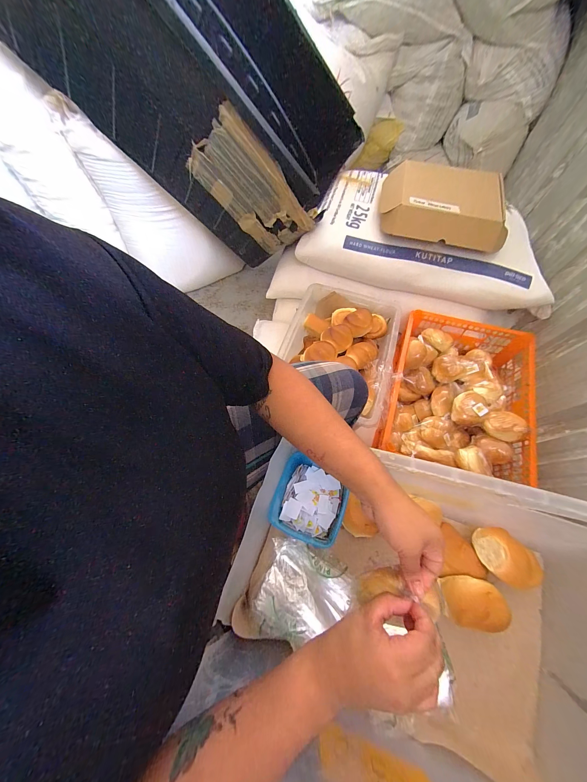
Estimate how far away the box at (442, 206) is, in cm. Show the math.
Edge pixels: (379, 196), (506, 215)
Actual span ≈ 34.7 cm
Span in the image = √((506 − 379)² + (215 − 196)²) = 128 px
Focal length ≈ 260 px
Distance from the camera = focal length × actual span ÷ span in the image = 260 × 34.7 ÷ 128 = 70.5 cm
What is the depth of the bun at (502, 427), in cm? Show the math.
Edge pixels: (481, 426), (528, 426)
Actual span ≈ 10.7 cm
Span in the image = 528 − 481 = 47 px
Distance from the camera = focal length × actual span ÷ span in the image = 260 × 10.7 ÷ 47 = 59.2 cm
